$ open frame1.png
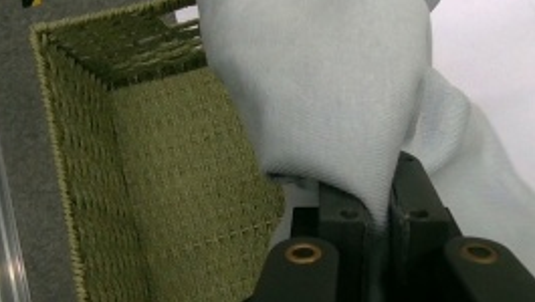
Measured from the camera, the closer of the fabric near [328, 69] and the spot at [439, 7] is the fabric near [328, 69].
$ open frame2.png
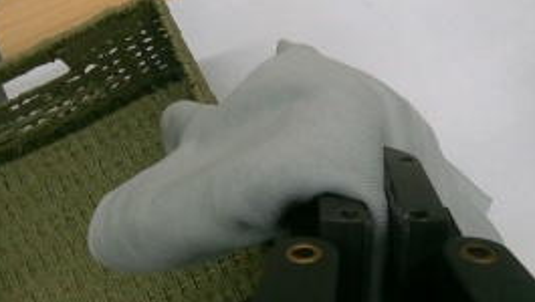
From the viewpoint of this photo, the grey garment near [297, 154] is 0.10 m away.
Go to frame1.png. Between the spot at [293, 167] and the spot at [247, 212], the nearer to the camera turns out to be the spot at [293, 167].
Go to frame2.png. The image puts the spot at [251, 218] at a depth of 0.10 m.
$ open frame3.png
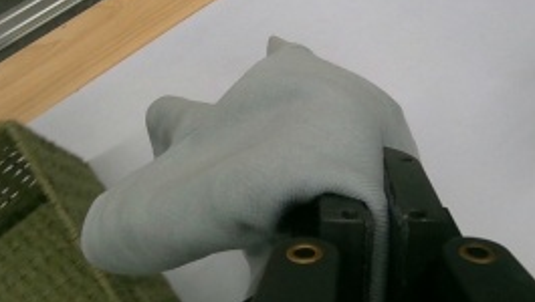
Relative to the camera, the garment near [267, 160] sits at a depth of 0.10 m.
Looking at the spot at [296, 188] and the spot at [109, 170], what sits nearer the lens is the spot at [296, 188].
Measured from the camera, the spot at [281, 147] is 0.10 m away.
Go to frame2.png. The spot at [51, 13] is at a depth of 0.48 m.
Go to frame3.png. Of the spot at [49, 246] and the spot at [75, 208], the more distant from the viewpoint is the spot at [49, 246].
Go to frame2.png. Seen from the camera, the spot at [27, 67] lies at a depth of 0.34 m.
